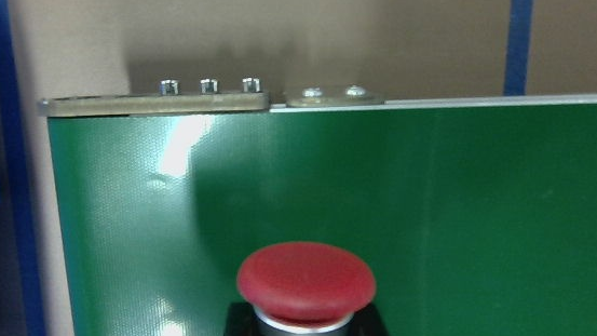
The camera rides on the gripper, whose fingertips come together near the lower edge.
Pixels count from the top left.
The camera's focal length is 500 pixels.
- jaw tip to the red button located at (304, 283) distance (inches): 1.1
